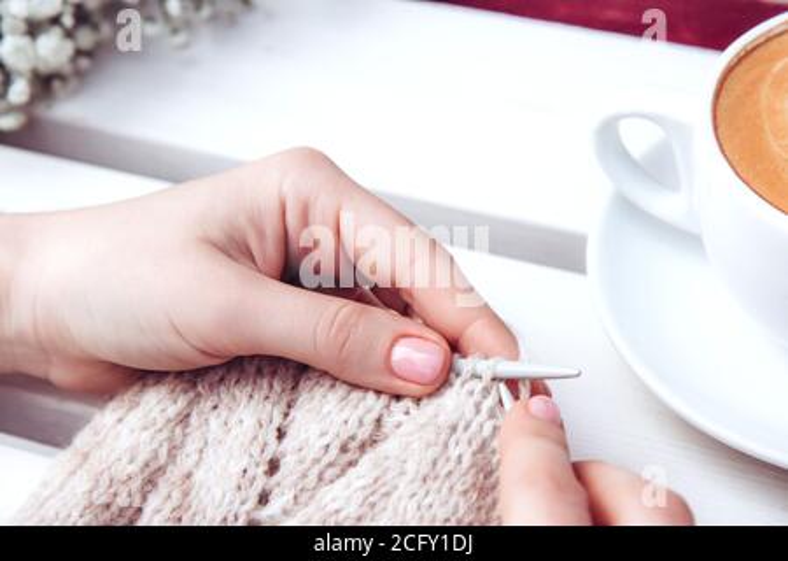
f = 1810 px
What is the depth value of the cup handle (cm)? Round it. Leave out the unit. 54
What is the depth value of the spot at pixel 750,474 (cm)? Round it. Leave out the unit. 51
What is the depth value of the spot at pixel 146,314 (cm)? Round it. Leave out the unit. 49
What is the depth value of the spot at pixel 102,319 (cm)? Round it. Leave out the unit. 50
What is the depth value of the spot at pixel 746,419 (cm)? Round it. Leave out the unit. 50
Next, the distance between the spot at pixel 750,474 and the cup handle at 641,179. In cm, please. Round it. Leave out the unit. 9
